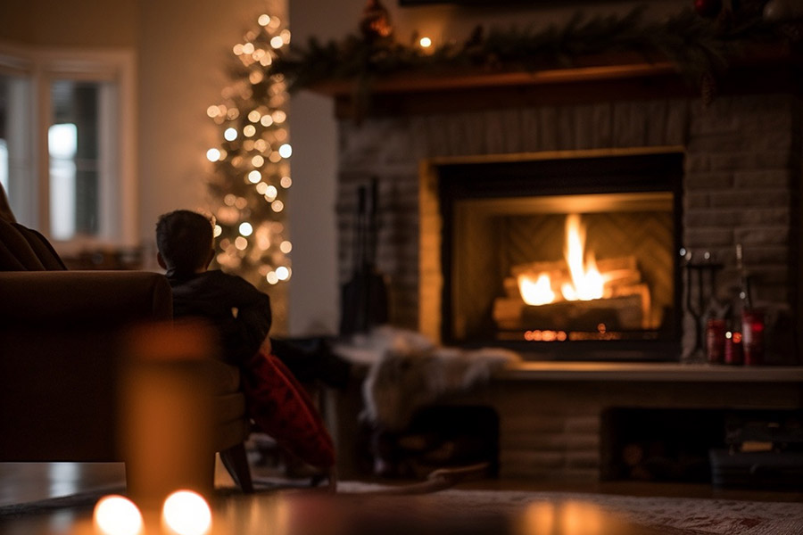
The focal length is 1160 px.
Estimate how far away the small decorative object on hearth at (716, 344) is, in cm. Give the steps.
Edges: (716, 318), (716, 363)
Actual span ~ 15.3 cm
Span in the image = 363 - 318 = 45 px
Distance = focal length * actual span / span in the image = 1160 * 15.3 / 45 = 394.4 cm
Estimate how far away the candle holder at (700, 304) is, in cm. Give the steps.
Edges: (703, 251), (696, 357)
Actual span ~ 37.2 cm
Span in the image = sqrt((703 - 696)**2 + (357 - 251)**2) = 106 px
Distance = focal length * actual span / span in the image = 1160 * 37.2 / 106 = 407.1 cm
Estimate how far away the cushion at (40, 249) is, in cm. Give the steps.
Edges: (15, 224), (67, 269)
Actual span ~ 19.0 cm
Span in the image = sqrt((67 - 15)**2 + (269 - 224)**2) = 69 px
Distance = focal length * actual span / span in the image = 1160 * 19.0 / 69 = 319.4 cm
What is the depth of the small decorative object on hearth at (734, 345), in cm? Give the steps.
Edges: (734, 330), (734, 365)
Actual span ~ 11.4 cm
Span in the image = 365 - 330 = 35 px
Distance = focal length * actual span / span in the image = 1160 * 11.4 / 35 = 377.8 cm
